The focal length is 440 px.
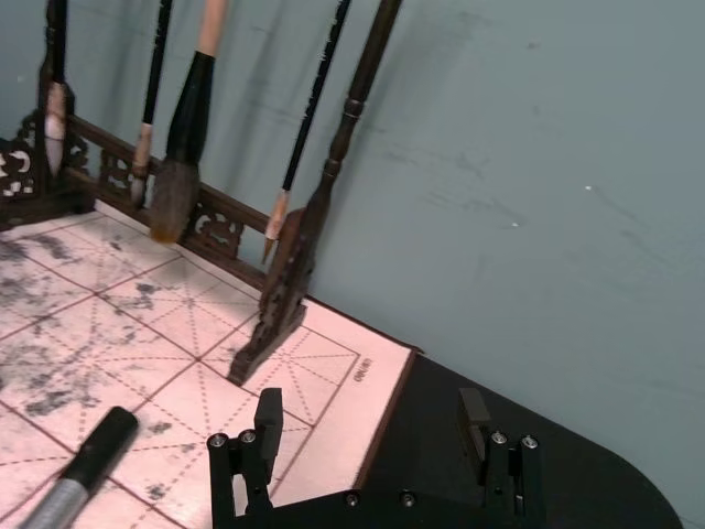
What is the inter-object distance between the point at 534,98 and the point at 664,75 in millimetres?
87

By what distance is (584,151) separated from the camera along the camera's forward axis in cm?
34.1

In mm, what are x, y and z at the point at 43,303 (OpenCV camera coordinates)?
(-224, 29, 314)

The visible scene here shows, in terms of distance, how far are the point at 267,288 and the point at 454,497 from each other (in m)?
0.193

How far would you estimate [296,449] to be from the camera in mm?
282

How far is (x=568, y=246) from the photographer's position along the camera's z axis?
368 millimetres

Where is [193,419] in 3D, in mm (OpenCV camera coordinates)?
(-101, 99, 277)

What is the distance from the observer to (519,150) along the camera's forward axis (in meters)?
0.355

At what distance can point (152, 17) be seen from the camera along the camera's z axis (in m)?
0.412

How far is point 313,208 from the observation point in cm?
29.7

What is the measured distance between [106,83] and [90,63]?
2.5 centimetres

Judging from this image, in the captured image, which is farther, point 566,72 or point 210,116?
point 210,116

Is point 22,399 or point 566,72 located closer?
point 22,399

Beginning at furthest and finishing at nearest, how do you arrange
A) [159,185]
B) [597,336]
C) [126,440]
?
[597,336]
[159,185]
[126,440]

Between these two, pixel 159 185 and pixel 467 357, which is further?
pixel 467 357

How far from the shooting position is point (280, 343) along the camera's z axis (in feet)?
1.180

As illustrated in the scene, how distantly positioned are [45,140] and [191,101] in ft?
0.542

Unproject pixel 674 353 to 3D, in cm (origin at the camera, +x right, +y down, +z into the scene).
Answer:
(28.1, 7.7, 37.2)

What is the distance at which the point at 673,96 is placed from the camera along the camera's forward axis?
0.312 metres

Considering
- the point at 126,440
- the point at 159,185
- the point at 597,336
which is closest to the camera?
the point at 126,440

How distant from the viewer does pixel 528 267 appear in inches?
15.15

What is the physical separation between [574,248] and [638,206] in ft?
0.185

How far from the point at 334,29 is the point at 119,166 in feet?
0.735
